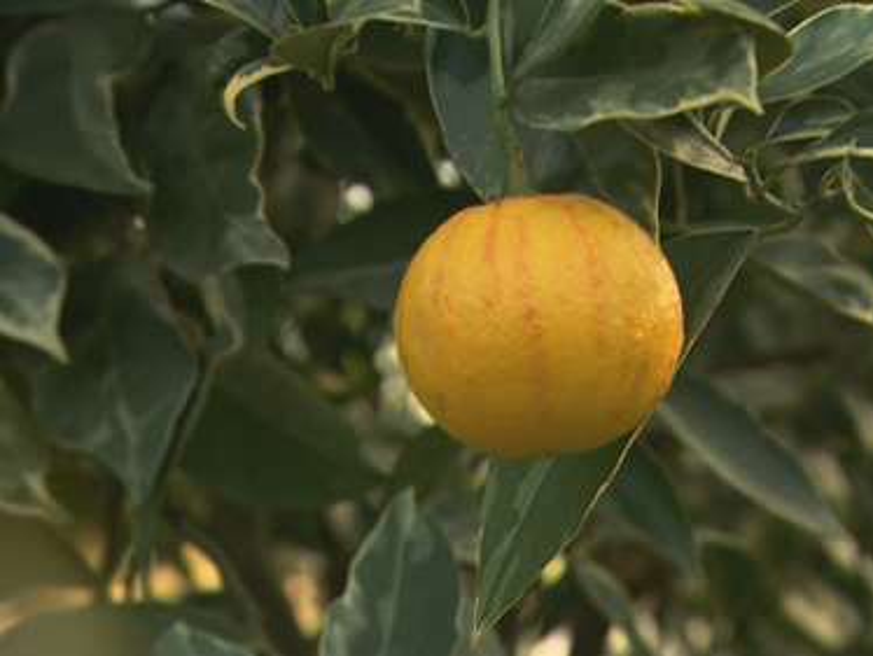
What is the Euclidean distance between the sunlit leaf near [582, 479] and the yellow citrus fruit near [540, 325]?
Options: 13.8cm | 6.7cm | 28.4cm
6.7cm
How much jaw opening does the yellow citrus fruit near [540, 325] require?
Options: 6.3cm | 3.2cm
6.3cm
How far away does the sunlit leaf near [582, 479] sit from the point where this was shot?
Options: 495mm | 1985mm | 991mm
495mm
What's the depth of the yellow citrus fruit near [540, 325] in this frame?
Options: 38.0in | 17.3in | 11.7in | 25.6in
17.3in
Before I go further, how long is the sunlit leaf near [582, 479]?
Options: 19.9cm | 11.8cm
11.8cm
